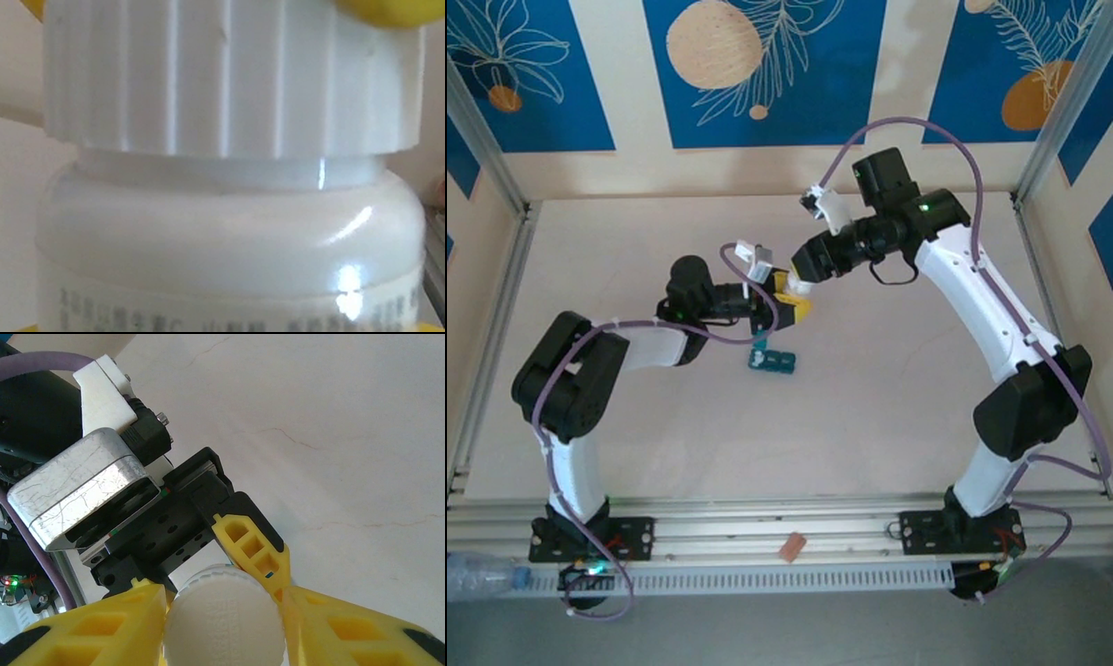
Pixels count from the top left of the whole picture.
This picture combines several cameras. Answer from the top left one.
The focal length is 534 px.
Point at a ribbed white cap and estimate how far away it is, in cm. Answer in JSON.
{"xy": [229, 61], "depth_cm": 5.3}
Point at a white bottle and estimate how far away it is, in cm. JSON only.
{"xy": [229, 262], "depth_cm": 5.3}
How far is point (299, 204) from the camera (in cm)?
5.6
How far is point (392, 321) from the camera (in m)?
0.060
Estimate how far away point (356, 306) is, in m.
0.056
